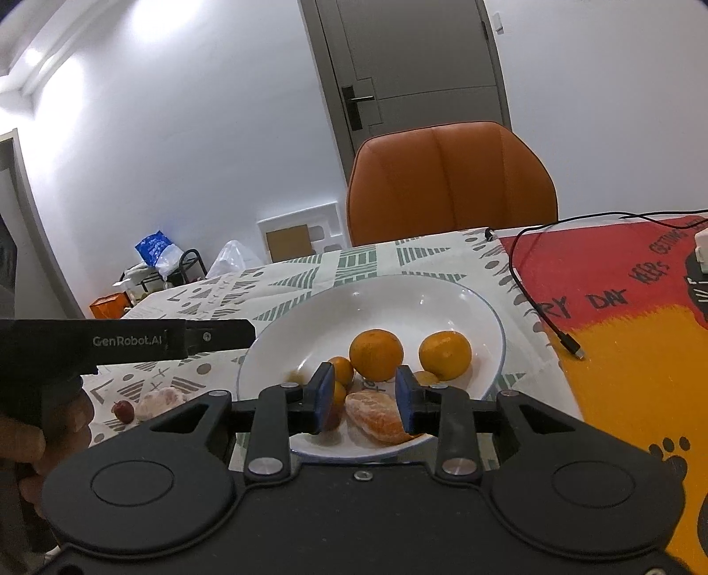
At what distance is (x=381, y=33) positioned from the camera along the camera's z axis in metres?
1.238

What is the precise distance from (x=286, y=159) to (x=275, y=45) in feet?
2.091

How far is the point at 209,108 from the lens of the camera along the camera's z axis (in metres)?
1.453

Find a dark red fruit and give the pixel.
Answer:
(333, 416)

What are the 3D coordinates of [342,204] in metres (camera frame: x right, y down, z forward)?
(-0.109, -0.464, 1.692)

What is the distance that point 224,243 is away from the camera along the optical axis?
1.839 m

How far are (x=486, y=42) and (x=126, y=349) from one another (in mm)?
1815

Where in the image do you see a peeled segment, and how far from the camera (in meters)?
(376, 418), 0.192 meters

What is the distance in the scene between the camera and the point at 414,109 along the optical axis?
4.676 ft

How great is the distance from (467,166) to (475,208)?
10.1 cm

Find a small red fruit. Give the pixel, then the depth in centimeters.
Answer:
(123, 409), 26.6 centimeters

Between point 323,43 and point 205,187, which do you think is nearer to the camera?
point 323,43

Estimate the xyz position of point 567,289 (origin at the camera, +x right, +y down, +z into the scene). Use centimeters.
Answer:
(22.0, -0.4, 31.0)

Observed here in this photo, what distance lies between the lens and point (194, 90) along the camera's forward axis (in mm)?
1394

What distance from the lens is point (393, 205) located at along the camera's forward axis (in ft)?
2.268

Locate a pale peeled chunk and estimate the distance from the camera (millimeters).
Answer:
[162, 400], 267 millimeters

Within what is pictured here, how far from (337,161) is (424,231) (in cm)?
105.1

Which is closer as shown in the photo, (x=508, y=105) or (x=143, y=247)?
(x=508, y=105)

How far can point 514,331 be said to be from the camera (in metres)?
0.258

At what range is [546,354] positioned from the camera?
0.220 metres

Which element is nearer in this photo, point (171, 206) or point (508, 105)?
point (508, 105)

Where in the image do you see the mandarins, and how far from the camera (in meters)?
[376,354], 0.239 meters

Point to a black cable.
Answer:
(531, 301)
